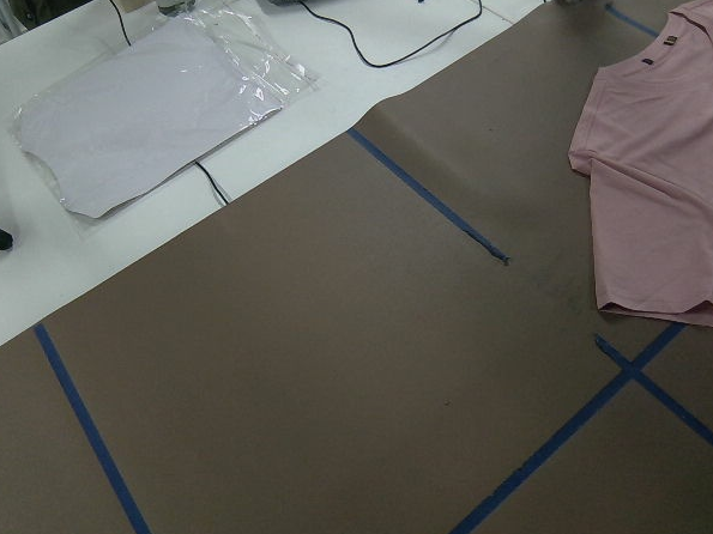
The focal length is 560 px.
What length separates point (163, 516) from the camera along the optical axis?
45.3 cm

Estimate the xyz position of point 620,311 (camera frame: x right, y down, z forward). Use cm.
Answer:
(24.5, 4.2, 52.2)

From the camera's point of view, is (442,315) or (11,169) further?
(11,169)

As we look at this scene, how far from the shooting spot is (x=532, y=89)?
688 millimetres

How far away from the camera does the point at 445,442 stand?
469mm

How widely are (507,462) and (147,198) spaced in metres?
0.580

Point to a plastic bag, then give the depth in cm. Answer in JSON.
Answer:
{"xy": [156, 109], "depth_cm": 85.4}

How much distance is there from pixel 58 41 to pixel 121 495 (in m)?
0.852

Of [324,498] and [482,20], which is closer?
[324,498]

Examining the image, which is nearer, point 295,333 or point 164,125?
point 295,333

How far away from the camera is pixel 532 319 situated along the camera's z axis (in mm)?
524

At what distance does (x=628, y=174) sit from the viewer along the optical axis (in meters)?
0.604

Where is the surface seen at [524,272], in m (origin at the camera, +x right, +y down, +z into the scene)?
(0.165, 0.005, 0.552)

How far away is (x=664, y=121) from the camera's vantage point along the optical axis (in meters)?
0.643

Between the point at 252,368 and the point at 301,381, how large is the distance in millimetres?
49

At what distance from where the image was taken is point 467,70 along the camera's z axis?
716mm

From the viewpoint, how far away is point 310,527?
0.441 meters

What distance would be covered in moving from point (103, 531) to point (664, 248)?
57.1 centimetres
